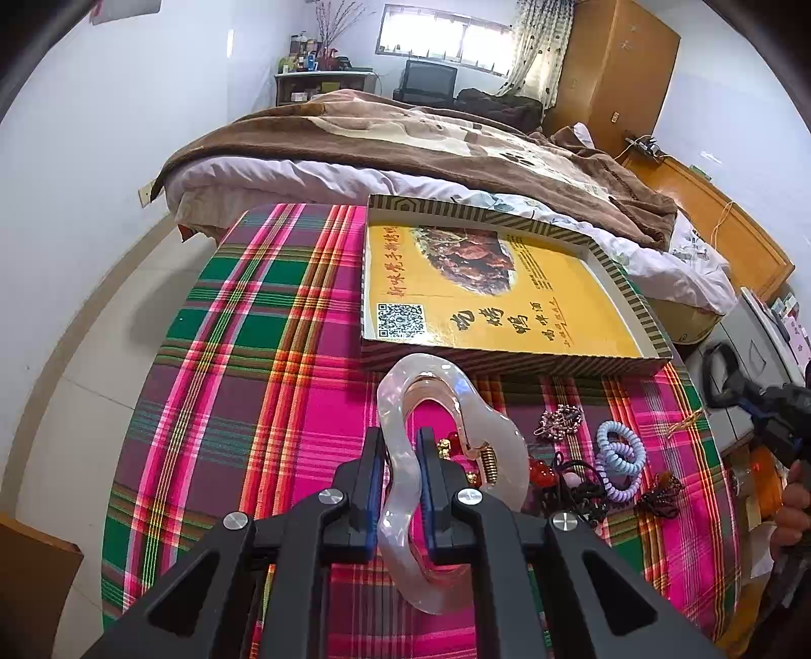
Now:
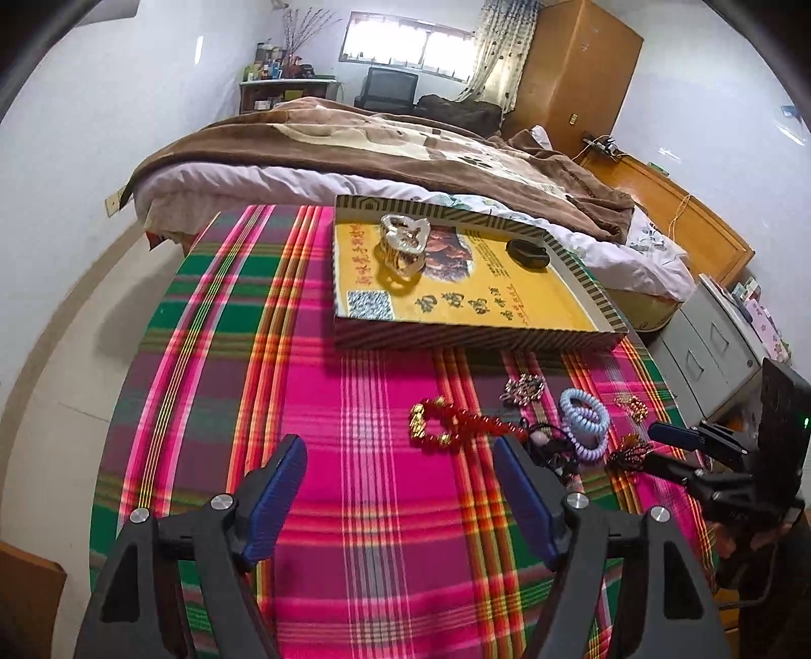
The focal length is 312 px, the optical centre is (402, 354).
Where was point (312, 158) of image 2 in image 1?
[349, 152]
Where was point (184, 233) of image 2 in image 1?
[215, 227]
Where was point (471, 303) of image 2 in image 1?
[510, 320]
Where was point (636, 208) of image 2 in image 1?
[679, 213]
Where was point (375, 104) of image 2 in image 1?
[414, 97]
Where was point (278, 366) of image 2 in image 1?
[298, 387]
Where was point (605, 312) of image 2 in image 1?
[650, 333]
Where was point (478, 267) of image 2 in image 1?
[519, 278]
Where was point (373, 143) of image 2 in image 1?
[413, 137]
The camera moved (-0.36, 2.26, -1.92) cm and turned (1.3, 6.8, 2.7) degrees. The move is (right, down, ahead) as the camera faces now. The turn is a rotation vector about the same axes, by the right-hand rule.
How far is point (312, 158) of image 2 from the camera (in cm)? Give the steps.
Match in image 1: (349, 152)
Lens distortion: too large to triangulate
Depth by eye: about 62.7 cm
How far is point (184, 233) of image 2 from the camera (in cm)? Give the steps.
Match in image 1: (215, 227)
Lens distortion: too large to triangulate
Depth by eye: about 56.1 cm
